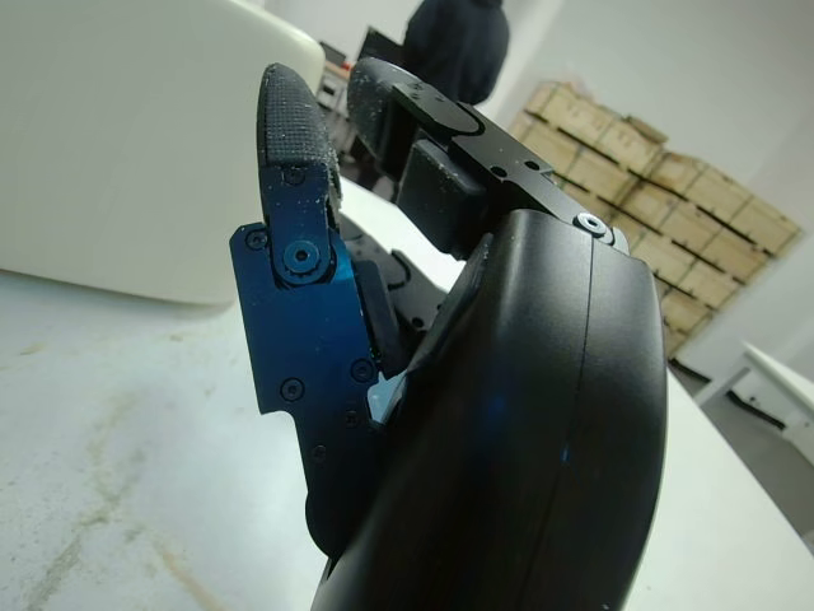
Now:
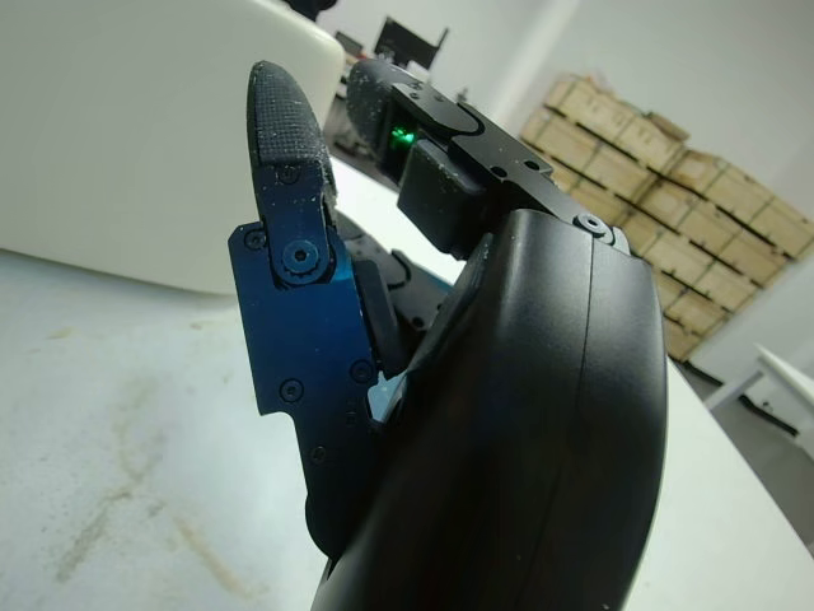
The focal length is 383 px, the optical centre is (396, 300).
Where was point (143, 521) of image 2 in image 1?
[120, 546]
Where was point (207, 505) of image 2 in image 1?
[190, 527]
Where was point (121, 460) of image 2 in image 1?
[96, 482]
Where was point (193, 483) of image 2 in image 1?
[174, 503]
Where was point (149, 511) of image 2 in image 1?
[126, 535]
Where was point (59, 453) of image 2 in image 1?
[29, 477]
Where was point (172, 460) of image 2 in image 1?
[151, 480]
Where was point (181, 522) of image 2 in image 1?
[161, 546]
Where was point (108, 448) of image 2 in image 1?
[82, 470]
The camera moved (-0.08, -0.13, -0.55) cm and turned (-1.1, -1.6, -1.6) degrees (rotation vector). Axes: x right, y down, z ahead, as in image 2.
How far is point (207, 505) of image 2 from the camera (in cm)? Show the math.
Match in image 1: (190, 527)
Lens distortion: small
Corrected for the turn = (190, 527) rotated by (1.1, 1.6, 1.6) degrees = (200, 508)
Parallax in x = 200 - 207 = -7 px, too small to triangulate
Depth by eye: about 15.1 cm
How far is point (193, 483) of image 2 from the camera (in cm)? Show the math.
Match in image 1: (174, 503)
Lens distortion: small
Corrected for the turn = (174, 503) rotated by (1.1, 1.6, 1.6) degrees = (185, 485)
Parallax in x = 185 - 193 = -8 px, too small to triangulate
Depth by eye: about 15.4 cm
